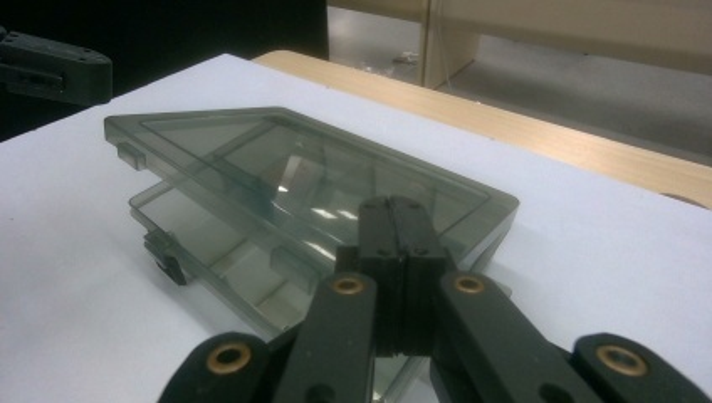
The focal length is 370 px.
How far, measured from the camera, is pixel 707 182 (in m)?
0.307

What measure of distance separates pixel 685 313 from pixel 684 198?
0.456ft

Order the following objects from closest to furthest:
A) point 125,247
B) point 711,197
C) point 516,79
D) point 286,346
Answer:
point 286,346
point 125,247
point 711,197
point 516,79

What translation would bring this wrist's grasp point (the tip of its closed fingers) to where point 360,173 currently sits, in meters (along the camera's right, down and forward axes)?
(-0.006, -0.025, 0.130)

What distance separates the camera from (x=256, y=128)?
268 mm

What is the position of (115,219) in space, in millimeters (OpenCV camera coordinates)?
(-182, 13, 275)

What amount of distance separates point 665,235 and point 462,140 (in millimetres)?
163

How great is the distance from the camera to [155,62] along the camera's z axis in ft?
3.045

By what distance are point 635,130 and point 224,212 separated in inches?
74.00

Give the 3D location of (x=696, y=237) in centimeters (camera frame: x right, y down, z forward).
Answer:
(22.4, 2.4, 23.9)

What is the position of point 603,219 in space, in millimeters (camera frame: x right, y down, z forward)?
(175, 12, 256)

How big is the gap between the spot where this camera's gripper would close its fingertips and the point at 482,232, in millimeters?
83

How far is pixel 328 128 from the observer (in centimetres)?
27.0

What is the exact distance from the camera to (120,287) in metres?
0.228

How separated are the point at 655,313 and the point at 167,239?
27.6 centimetres

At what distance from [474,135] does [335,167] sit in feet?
0.520

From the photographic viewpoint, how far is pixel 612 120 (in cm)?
160.3

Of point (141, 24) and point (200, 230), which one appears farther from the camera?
point (141, 24)

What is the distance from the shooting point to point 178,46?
97.6 cm

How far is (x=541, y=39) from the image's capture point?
1404mm

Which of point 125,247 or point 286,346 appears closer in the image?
point 286,346

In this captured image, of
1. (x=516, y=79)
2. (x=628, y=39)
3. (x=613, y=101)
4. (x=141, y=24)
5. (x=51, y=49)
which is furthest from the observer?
(x=516, y=79)

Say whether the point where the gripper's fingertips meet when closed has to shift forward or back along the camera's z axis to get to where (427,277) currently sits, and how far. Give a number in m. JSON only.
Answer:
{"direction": "back", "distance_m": 0.036}

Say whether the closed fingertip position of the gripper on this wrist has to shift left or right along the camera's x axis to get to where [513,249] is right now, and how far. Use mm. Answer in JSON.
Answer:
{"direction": "right", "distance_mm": 95}

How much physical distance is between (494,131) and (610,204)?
14.3 centimetres

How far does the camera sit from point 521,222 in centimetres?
25.7

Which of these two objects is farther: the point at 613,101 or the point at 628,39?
the point at 613,101
